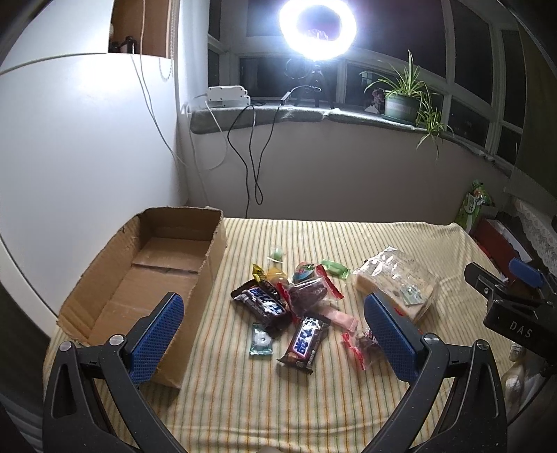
Does point <407, 266> fall at a range of less than 20in from the camera? True or false?
Answer: True
Determine whether point <248, 409> is positioned at a distance of less than 4.7in from the camera. True or false?
Answer: False
Determine whether point <355, 386> is positioned farther from the camera than point <266, 240>. True or false?
Answer: False
What's the distance to point <127, 233> from the camera position in inches?
Answer: 11.9
